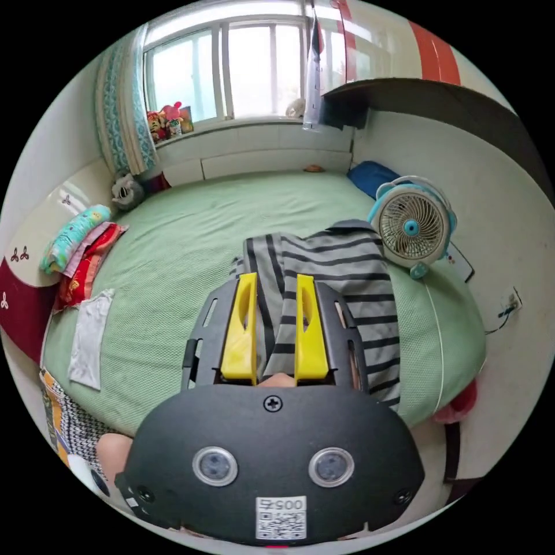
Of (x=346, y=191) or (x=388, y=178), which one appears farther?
(x=346, y=191)

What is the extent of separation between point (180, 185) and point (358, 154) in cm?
152.0

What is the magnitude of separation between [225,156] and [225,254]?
1050 mm

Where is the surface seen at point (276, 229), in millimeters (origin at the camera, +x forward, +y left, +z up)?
(588, 10, 192)

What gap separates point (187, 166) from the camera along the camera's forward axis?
1002mm

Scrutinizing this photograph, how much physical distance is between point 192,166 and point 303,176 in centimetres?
89.8

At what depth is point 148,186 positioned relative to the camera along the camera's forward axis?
1.009m

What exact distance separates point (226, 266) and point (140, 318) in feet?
1.029

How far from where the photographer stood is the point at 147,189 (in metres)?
1.022

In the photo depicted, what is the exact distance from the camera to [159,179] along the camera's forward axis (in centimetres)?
100.5

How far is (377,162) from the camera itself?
837 millimetres

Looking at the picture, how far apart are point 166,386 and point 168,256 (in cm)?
45.1

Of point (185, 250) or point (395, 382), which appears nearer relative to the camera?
point (395, 382)

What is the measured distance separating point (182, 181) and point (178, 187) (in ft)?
0.245

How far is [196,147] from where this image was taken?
2.973ft

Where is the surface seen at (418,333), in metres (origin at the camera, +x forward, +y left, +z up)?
(0.313, -0.360, -0.137)

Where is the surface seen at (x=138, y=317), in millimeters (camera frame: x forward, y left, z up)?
(369, 423, -110)

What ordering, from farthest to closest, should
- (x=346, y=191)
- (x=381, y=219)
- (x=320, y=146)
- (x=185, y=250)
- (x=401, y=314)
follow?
1. (x=320, y=146)
2. (x=346, y=191)
3. (x=185, y=250)
4. (x=381, y=219)
5. (x=401, y=314)

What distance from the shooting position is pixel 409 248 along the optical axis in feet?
1.300

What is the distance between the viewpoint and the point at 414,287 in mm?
394

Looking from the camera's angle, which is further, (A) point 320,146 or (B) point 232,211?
(A) point 320,146

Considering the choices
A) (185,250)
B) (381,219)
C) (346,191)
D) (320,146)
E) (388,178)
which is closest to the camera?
(381,219)

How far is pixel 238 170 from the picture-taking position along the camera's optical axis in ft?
3.657
